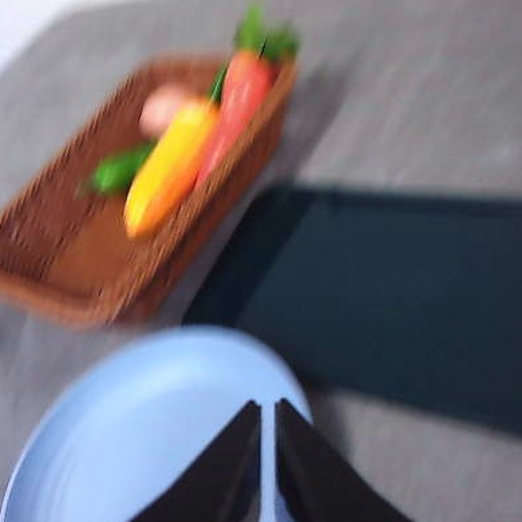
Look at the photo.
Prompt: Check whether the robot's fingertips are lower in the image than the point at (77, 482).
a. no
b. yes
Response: a

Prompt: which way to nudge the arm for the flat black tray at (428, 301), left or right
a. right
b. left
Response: a

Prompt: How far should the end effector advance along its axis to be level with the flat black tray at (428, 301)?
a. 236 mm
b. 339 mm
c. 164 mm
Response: a

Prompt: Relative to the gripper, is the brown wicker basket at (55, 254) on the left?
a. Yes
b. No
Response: a

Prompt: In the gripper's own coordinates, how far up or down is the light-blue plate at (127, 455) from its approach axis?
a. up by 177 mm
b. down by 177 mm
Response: b

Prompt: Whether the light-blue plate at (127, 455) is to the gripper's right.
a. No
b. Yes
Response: a

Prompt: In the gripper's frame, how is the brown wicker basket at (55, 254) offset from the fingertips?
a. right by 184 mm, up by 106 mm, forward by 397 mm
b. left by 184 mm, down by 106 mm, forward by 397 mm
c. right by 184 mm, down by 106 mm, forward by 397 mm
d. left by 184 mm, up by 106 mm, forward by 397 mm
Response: b

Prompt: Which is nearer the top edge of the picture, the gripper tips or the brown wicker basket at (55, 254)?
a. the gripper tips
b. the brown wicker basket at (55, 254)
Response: b

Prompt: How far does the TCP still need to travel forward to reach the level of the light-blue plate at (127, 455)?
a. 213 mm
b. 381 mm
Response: a

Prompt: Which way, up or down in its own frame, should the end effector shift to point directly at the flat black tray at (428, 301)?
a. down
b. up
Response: a

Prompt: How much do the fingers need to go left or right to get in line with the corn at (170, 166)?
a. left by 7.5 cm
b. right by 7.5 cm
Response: a

